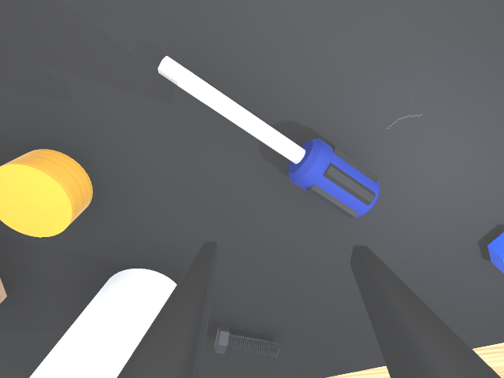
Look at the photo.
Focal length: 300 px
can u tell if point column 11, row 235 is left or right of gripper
Left.

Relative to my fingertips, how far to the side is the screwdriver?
Around 1.6 cm right.

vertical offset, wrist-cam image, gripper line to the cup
Roughly 7.3 cm down.

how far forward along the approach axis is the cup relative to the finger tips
3.3 cm from the fingertips.

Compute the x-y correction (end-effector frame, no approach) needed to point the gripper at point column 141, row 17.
Correction is 6.0 cm left and 6.7 cm up.

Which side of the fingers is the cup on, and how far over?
8.3 cm left or so.

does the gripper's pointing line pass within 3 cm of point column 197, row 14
No.

